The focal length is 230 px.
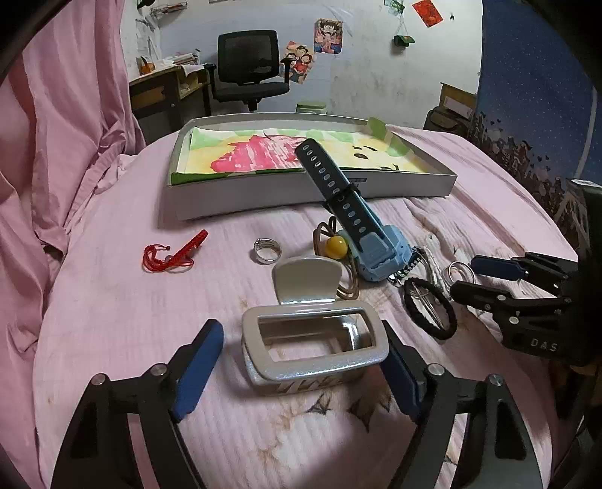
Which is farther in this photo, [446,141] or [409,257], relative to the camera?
[446,141]

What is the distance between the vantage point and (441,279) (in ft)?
0.548

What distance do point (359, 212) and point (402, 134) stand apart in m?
0.497

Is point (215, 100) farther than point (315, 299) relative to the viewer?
Yes

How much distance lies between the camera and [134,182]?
232 millimetres

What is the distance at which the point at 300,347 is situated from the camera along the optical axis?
0.111m

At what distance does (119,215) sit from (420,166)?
1.356 feet

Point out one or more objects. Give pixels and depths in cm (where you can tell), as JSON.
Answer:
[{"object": "pink curtain", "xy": [68, 132]}, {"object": "shallow white box", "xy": [301, 196], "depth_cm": 20.0}, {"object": "silver ring", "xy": [266, 250]}, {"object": "blue watch", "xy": [376, 241], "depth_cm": 13.8}, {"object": "red cord bracelet", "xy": [169, 260]}, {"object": "office chair", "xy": [248, 68], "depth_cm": 125.1}]

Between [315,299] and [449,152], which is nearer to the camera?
[315,299]

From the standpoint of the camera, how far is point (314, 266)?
102 millimetres

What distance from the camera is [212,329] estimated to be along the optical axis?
0.319 ft

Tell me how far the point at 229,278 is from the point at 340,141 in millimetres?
321

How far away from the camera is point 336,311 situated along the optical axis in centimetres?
10.0

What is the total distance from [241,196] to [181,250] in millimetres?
67

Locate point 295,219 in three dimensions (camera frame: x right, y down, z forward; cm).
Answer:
(-0.2, -3.6, 19.5)

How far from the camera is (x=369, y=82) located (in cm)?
163.3

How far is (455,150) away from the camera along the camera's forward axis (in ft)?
1.416

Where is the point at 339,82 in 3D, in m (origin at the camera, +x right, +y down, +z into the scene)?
(0.385, -1.646, 1.618)
